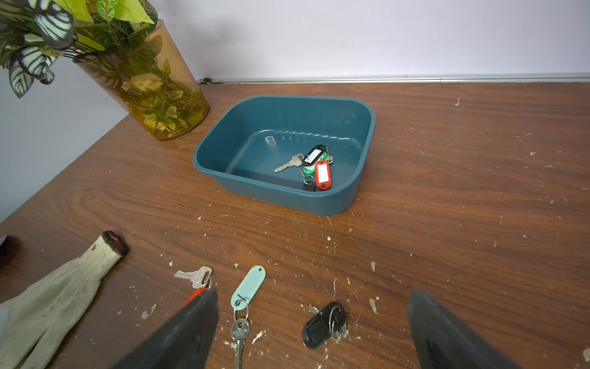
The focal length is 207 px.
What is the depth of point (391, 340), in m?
0.19
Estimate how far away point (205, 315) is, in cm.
8.5
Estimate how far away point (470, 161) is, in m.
0.29
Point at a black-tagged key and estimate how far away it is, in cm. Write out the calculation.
Location: (321, 326)
Opposite edges: (303, 341), (345, 313)
Apparent size = √((345 - 303)² + (341 - 313)²) = 50 px
Physical size ≈ 5.0 cm
Distance = focal length · physical size / apparent size = 207 · 5.0 / 50 = 20.7 cm
